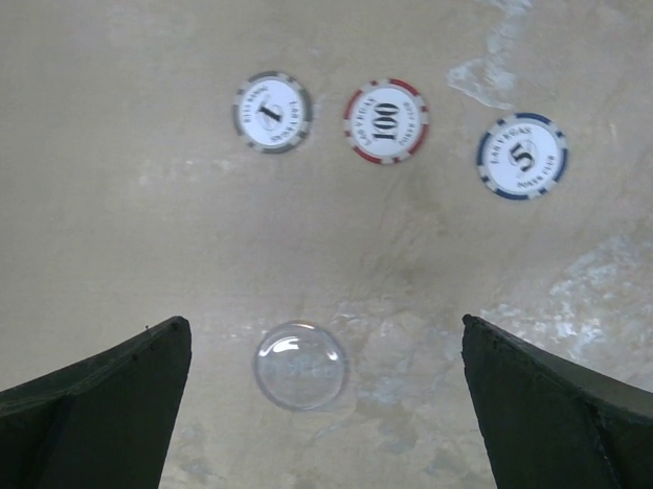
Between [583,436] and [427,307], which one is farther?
[427,307]

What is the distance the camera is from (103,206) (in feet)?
0.837

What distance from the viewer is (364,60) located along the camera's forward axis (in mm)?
218

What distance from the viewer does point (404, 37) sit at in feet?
0.699

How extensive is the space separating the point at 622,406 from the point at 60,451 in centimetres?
9.3

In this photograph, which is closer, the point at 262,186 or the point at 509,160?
the point at 509,160

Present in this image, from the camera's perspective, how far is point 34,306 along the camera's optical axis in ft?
0.901

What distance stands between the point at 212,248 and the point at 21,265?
0.124 meters

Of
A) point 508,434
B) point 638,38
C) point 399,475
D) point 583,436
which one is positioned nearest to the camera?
point 583,436

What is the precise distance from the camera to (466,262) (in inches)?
8.85

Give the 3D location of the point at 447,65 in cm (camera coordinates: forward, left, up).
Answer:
(21.2, -5.6, 8.4)

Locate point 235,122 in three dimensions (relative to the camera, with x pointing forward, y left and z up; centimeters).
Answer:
(23.3, 4.6, 6.2)

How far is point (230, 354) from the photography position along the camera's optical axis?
25.6 centimetres

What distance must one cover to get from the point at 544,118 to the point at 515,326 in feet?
0.330

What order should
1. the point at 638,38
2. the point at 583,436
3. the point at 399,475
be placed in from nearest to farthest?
the point at 583,436
the point at 638,38
the point at 399,475

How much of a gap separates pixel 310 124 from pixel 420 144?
0.180 ft

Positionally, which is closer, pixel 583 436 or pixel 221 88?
pixel 583 436

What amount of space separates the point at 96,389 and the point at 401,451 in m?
0.202

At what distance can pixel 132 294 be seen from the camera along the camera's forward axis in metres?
0.261

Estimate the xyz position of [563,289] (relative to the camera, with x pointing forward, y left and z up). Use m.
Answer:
(0.218, -0.115, -0.022)

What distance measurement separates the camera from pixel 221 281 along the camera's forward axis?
250 mm

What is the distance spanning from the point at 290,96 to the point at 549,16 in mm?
123

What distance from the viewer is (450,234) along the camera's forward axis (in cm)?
22.4
